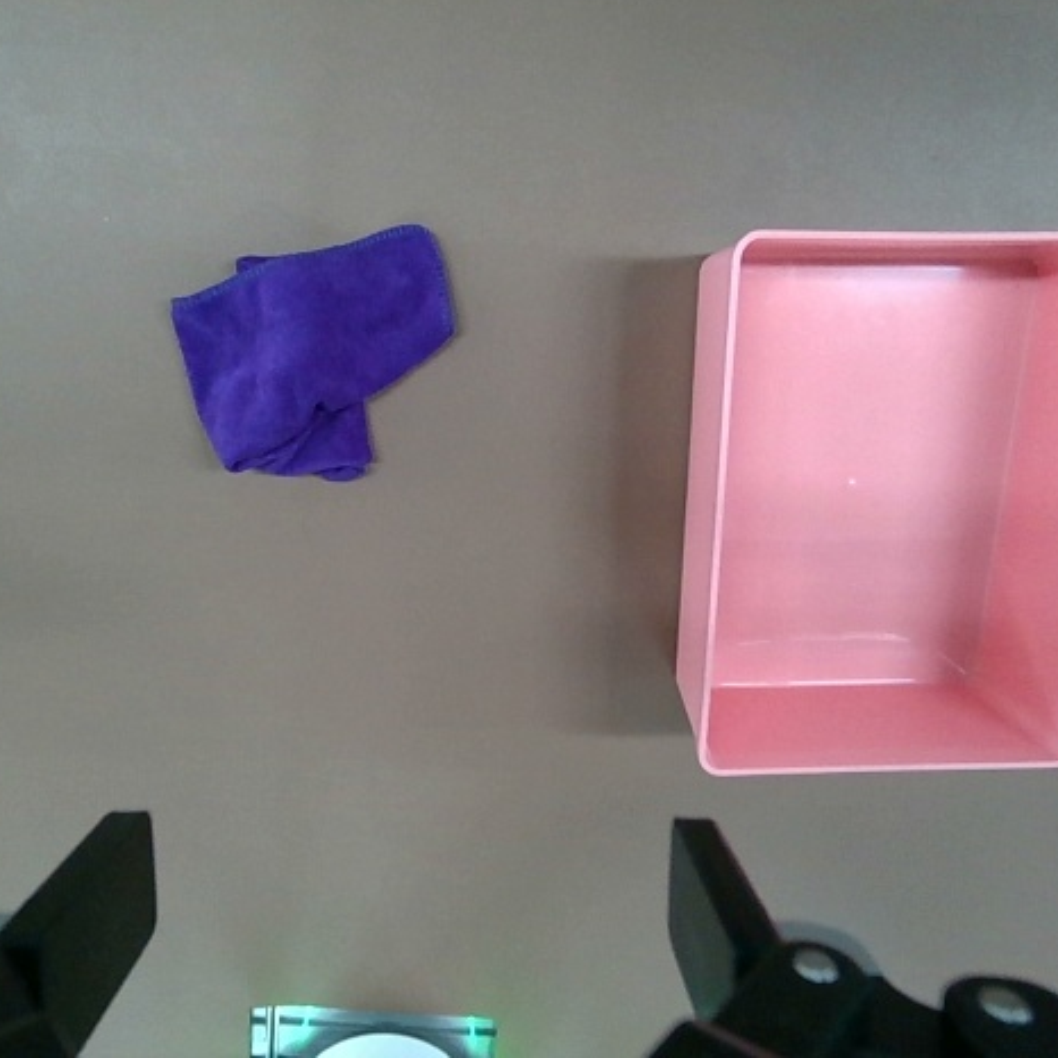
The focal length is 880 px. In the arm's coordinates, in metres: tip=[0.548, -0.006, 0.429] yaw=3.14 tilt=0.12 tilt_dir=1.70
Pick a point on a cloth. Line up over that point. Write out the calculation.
Cloth: pixel (314, 348)
Where the gripper would land: (446, 453)
Error right in the image ~ -0.080 m
Error up in the image ~ 0.072 m
Image right, in the arm's axes = (cos(yaw), sin(yaw)) = (cos(3.14), sin(3.14)) = (-1.000, 0.002)
Image up, in the arm's axes = (-sin(yaw), cos(yaw)) = (-0.002, -1.000)
Move = error right * image right + error up * image up = -0.080 * (-1.000, 0.002) + 0.072 * (-0.002, -1.000) = (0.080, -0.072) m
New position = tip + move = (0.548, -0.006) + (0.080, -0.072) = (0.628, -0.078) m
Distance to move = sqrt(0.080**2 + (-0.072)**2) = 0.108 m
Lined up to begin with (within 0.02 m)? 0.108 >= 0.02, so no
